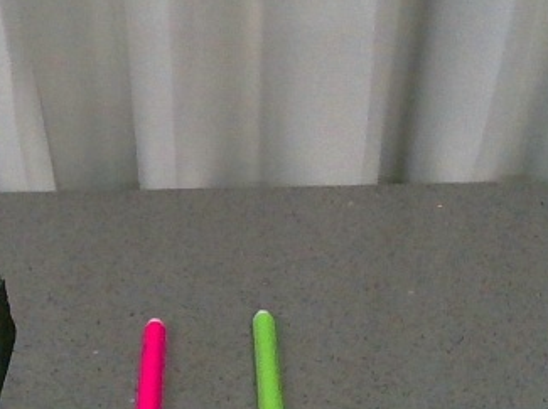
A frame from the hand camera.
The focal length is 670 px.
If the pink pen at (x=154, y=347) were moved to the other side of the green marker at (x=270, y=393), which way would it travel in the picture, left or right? right
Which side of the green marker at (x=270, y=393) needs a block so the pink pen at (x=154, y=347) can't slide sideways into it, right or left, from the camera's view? left
